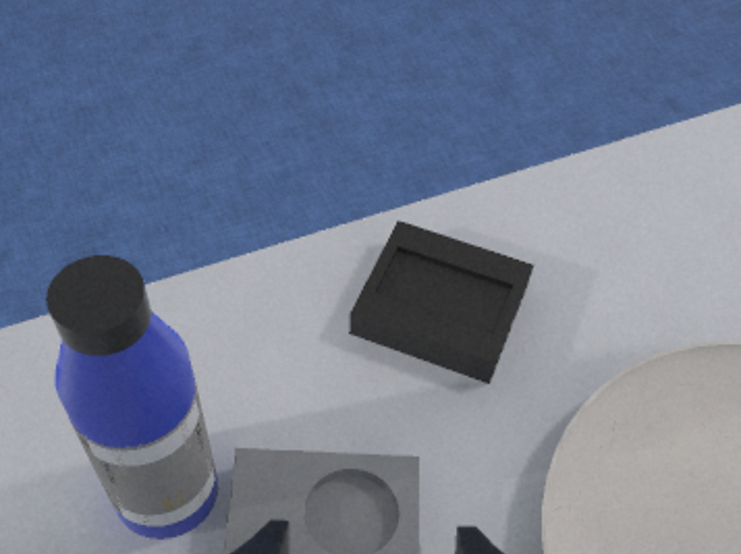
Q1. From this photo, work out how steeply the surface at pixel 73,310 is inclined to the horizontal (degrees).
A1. 0°

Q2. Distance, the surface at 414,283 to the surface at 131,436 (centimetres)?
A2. 18.9 centimeters

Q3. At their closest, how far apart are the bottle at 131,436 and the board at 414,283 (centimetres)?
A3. 9.6 centimeters

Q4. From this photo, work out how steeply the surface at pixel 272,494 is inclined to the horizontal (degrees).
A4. 0°

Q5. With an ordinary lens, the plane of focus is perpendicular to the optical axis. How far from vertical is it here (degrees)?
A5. 52°

